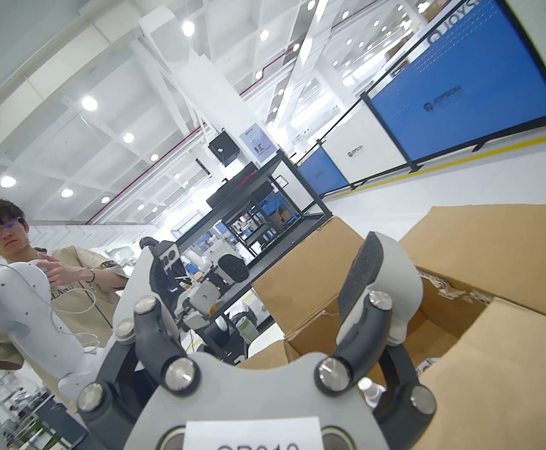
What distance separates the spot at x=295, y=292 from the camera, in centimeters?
37.9 centimeters
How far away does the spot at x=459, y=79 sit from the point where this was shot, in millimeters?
1469 millimeters
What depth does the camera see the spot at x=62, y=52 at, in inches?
114.8 inches
